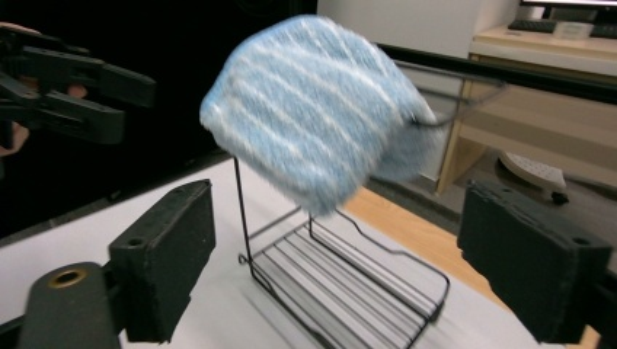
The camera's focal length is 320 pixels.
depth to the spot at pixel (368, 323)	13.9 inches
the spot at pixel (255, 300) camera range	14.8 inches
nearer item, the spot at pixel (543, 15) vs the spot at pixel (608, 138)	the spot at pixel (608, 138)
range to the spot at pixel (438, 236)	19.4 inches
